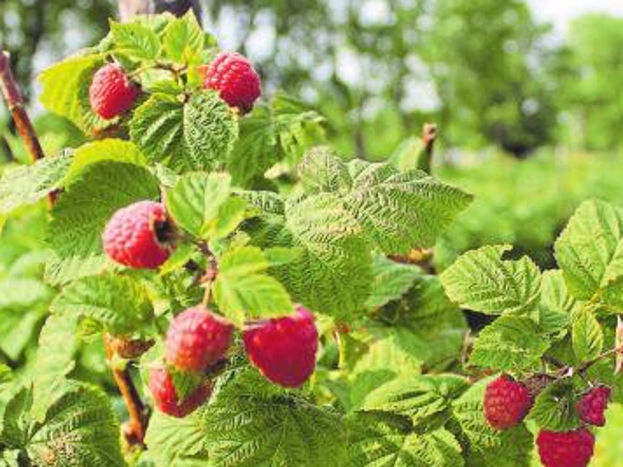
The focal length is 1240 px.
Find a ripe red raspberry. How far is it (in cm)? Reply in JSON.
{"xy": [284, 347], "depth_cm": 36.4}
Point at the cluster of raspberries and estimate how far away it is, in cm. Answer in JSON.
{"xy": [588, 404], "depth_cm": 41.0}
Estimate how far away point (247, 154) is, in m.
0.46
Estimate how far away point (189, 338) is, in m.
0.35
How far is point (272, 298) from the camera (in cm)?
34.8
